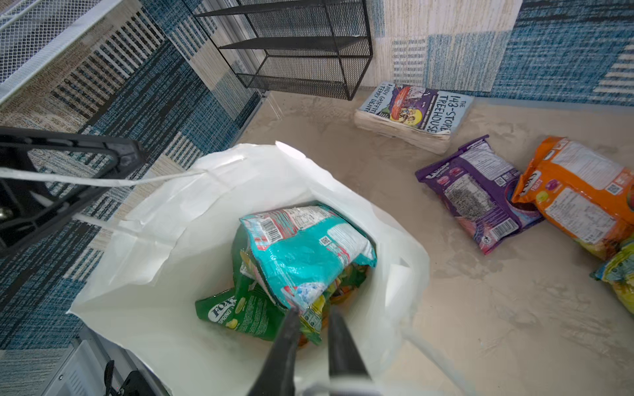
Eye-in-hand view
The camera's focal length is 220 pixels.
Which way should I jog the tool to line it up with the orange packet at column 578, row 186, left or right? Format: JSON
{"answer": "right"}
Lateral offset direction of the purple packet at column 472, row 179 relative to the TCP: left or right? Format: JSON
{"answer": "right"}
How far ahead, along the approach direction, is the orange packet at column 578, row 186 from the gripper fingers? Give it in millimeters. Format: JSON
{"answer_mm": 208}
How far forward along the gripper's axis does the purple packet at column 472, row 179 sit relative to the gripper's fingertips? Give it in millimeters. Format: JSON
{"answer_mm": 257}
